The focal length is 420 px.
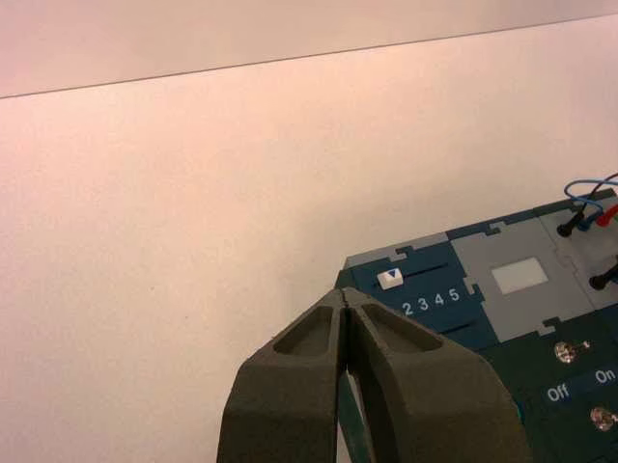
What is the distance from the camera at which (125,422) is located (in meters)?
0.39

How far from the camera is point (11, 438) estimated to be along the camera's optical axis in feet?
1.24

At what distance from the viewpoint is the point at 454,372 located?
3.06 inches

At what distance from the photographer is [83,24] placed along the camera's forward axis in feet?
1.64

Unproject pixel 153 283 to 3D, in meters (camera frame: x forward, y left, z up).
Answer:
(0.451, 0.168, -0.056)

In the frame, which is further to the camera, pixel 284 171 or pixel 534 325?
pixel 284 171

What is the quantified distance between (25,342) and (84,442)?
118 mm

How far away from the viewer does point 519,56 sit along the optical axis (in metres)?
0.66

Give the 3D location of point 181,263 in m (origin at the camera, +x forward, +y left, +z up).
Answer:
(0.463, 0.141, -0.036)

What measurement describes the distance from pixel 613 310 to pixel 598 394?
82mm

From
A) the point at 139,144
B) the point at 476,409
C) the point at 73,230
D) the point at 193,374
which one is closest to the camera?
the point at 476,409

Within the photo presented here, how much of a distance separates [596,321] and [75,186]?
56.7cm

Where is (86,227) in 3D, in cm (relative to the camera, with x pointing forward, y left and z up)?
(47.6, 25.2, 0.5)

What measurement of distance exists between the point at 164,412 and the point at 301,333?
1.165ft

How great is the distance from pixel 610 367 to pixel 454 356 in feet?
1.18

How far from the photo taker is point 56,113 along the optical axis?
54.8 centimetres

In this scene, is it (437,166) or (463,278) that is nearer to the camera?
(463,278)

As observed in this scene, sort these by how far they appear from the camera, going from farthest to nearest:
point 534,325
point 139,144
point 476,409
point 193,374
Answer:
1. point 139,144
2. point 193,374
3. point 534,325
4. point 476,409

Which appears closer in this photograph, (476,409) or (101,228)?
(476,409)

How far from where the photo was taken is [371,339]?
9.6 cm

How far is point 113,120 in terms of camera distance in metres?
0.55

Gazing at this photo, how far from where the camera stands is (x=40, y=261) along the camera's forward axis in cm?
45.4

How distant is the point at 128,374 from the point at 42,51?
0.41 m
